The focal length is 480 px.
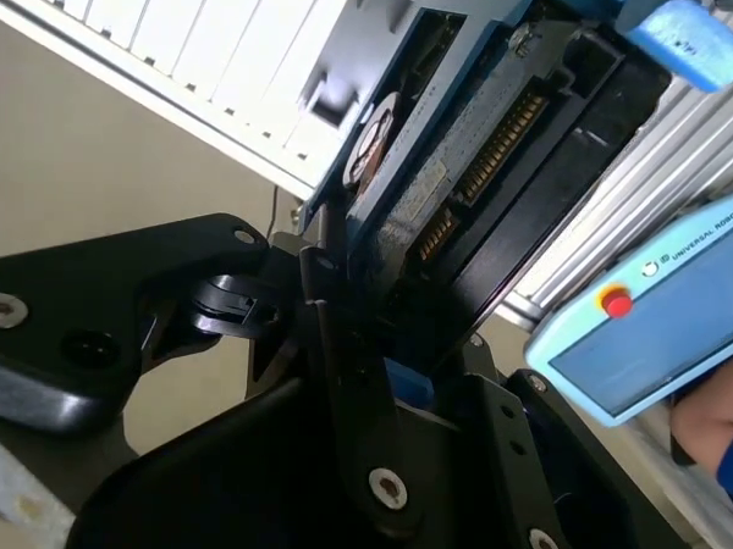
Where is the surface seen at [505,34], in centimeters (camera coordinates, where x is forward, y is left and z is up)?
(11.1, -3.2, 5.5)

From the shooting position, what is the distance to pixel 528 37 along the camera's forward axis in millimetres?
102

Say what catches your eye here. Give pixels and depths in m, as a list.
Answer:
- disk (480,121): 0.106 m

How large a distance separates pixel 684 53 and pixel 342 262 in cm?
7.9

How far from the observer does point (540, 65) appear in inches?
3.73

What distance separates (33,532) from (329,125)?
1.483ft

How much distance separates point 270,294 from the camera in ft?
0.340

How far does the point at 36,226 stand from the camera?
1.377 meters

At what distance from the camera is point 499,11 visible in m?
0.111

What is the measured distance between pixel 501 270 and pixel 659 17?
0.165 feet

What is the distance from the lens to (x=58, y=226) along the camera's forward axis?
4.528 ft

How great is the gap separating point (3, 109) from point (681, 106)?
4.807 feet

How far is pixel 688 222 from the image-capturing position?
50.5 centimetres

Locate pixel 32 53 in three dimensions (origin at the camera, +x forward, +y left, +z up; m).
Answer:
(1.153, 0.809, 0.537)

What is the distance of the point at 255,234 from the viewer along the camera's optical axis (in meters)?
0.108

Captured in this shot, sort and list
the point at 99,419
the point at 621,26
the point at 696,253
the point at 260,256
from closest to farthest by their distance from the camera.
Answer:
the point at 99,419 < the point at 621,26 < the point at 260,256 < the point at 696,253

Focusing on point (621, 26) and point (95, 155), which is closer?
point (621, 26)

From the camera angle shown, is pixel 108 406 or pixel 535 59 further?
pixel 535 59
